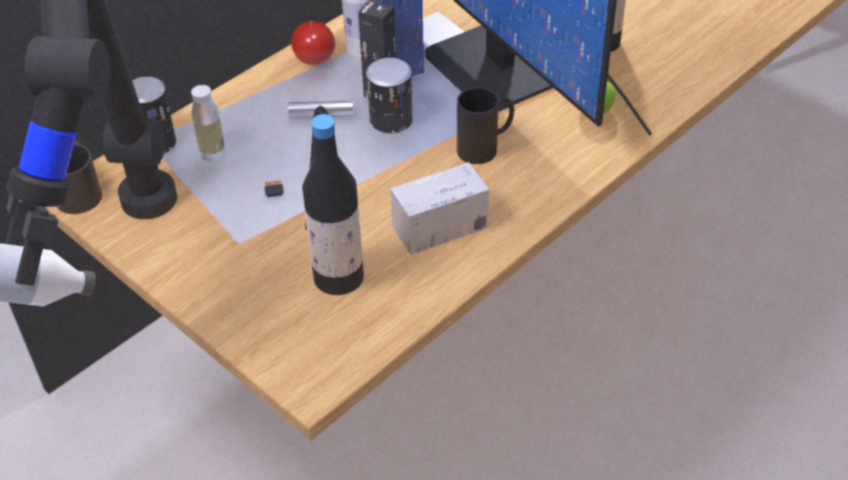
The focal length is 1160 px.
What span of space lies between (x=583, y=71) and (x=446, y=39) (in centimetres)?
39.0

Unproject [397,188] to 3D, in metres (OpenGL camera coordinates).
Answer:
(-0.040, 0.078, -1.757)

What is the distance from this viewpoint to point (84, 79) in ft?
4.292

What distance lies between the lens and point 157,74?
2334mm

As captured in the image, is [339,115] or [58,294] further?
[339,115]

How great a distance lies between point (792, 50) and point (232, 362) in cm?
233.4

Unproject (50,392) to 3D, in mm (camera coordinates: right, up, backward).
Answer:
(-825, -337, -2569)

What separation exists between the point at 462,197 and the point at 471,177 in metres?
0.046

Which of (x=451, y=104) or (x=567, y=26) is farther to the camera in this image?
(x=451, y=104)

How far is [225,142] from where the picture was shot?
1965 mm

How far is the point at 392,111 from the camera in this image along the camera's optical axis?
1933 millimetres

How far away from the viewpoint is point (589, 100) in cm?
184.8

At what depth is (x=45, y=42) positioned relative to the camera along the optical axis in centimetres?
132.0

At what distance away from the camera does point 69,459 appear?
8.036 feet

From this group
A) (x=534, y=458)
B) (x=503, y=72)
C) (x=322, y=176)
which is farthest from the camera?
(x=534, y=458)

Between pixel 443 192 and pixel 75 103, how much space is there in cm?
60.3

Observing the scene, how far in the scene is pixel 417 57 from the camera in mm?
2059
